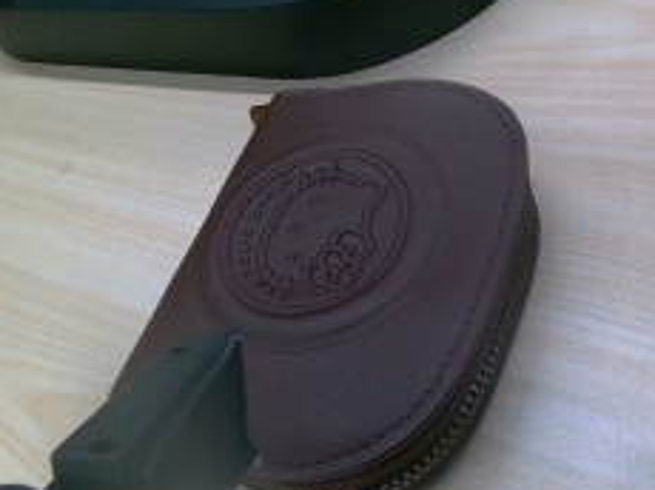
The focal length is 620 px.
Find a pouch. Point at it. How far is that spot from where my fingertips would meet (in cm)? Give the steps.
Where the fingertips would meet: pixel (466, 360), depth ≈ 11.2 cm
Pouch: pixel (363, 257), depth ≈ 14.0 cm
Forward = object depth − fingertip depth = 14.0 − 11.2 = 2.8 cm
Right of the fingertips ≈ -2.1 cm
Down from the fingertips ≈ -2.1 cm
Straight-line distance = √(forward² + right² + down²) = √(2.8² + (-2.1)² + (-2.1)²) = 4.1 cm
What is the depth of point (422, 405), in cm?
11.9
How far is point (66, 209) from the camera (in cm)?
22.3
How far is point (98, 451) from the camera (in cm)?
6.6
